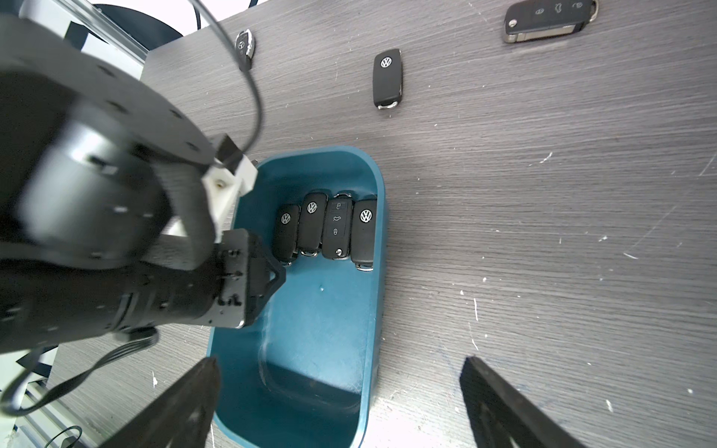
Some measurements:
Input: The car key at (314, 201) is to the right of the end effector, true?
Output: No.
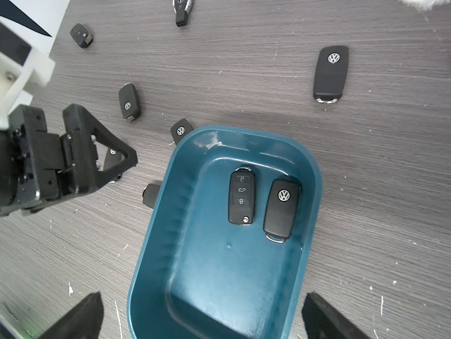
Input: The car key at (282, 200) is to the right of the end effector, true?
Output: Yes.
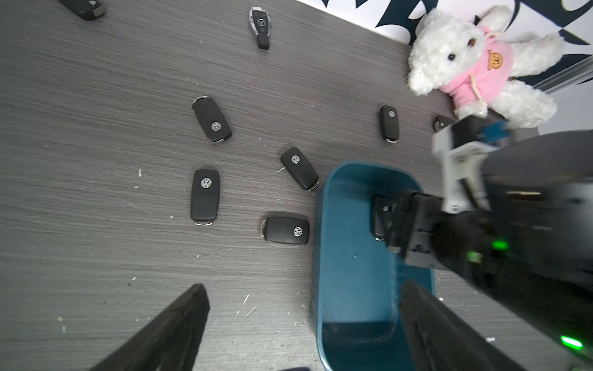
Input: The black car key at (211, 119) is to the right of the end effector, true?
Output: No.
